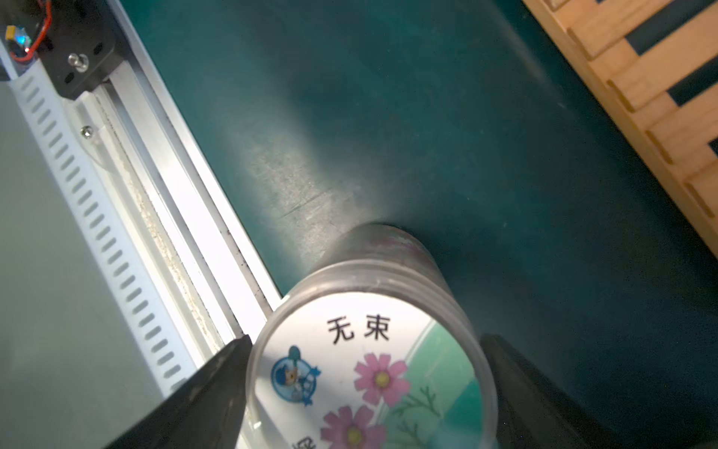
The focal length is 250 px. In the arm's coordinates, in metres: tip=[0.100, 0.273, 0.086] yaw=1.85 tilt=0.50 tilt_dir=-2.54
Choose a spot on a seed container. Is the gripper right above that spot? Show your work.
Seed container: pixel (387, 272)
Where the gripper would land: (361, 354)
Error right in the image ~ 0.011 m
Error up in the image ~ 0.031 m
Image right, in the arm's axes = (cos(yaw), sin(yaw)) = (cos(1.85), sin(1.85)) = (-0.276, 0.961)
Image up, in the arm's axes = (-sin(yaw), cos(yaw)) = (-0.961, -0.276)
Move = error right * image right + error up * image up = 0.011 * (-0.276, 0.961) + 0.031 * (-0.961, -0.276) = (-0.033, 0.002) m
Goal = tip + move = (0.100, 0.273) + (-0.033, 0.002) = (0.067, 0.275) m
Length of the move = sqrt((-0.033)**2 + 0.002**2) = 0.033 m
Lined up (within 0.02 m)? 0.033 >= 0.02, so no
